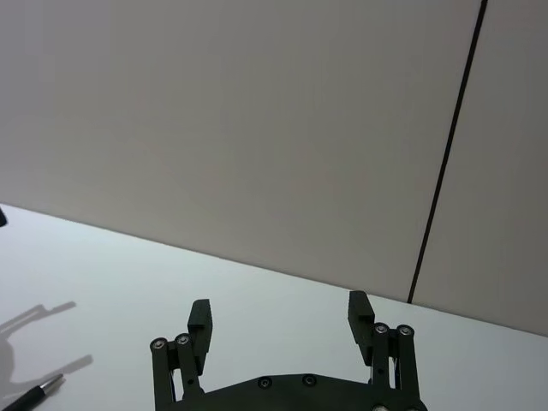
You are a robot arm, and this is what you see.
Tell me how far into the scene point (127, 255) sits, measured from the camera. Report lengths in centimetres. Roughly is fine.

45 cm

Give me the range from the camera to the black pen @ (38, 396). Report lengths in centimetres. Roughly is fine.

27 cm

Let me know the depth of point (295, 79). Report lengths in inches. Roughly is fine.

12 in

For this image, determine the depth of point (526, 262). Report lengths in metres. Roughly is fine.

0.30 m

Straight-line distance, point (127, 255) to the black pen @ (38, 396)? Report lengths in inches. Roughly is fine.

8 in

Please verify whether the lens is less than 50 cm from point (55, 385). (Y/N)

Y

